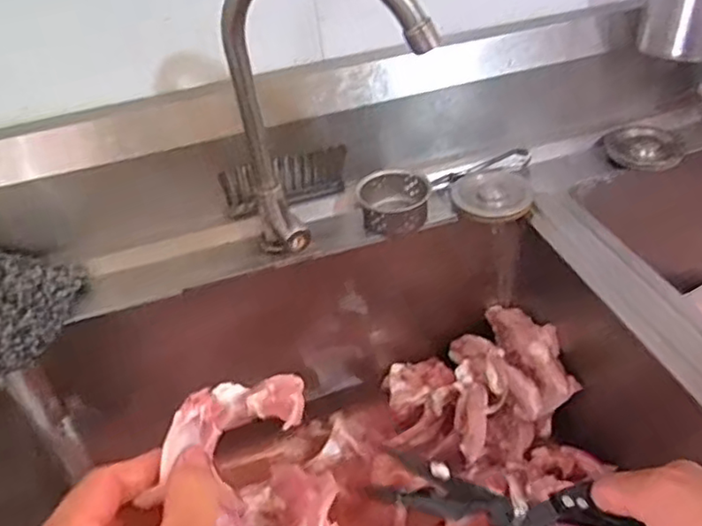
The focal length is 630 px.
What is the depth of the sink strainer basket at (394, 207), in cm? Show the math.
Opposite edges: (355, 192), (432, 192)
Actual size ≈ 7.8 cm
Size in the image = 432 - 355 = 77 px
Distance = focal length · actual size / size in the image = 630 · 7.8 / 77 = 63.8 cm
